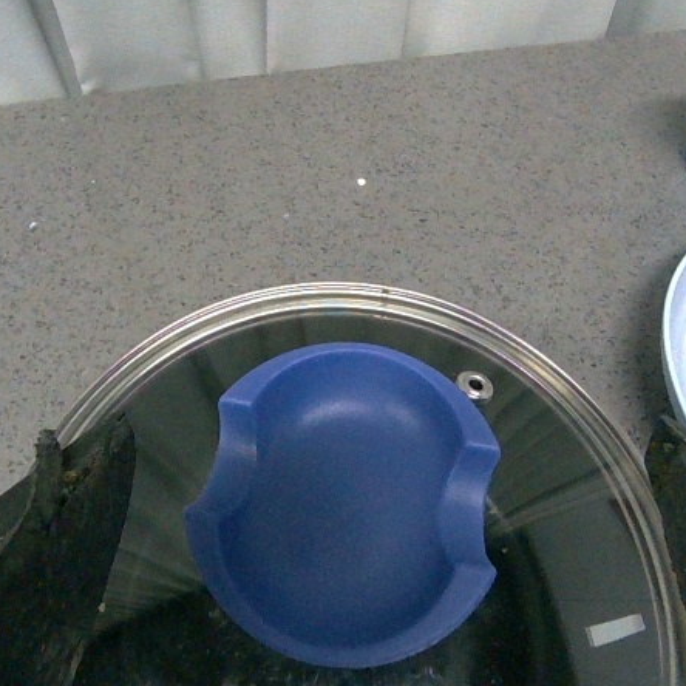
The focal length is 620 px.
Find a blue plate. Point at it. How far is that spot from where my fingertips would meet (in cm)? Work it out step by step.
Where the fingertips would meet: at (392, 437), depth ≈ 10.2 cm
Blue plate: at (336, 535), depth ≈ 10.9 cm
Forward = object depth - fingertip depth = 10.9 - 10.2 = 0.7 cm
Right of the fingertips ≈ -0.9 cm
Down from the fingertips ≈ 1.9 cm
Total distance = sqrt(forward^2 + right^2 + down^2) = sqrt(0.7^2 + (-0.9)^2 + 1.9^2) = 2.2 cm
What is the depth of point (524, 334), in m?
0.295
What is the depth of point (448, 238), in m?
0.333
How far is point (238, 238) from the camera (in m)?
0.329
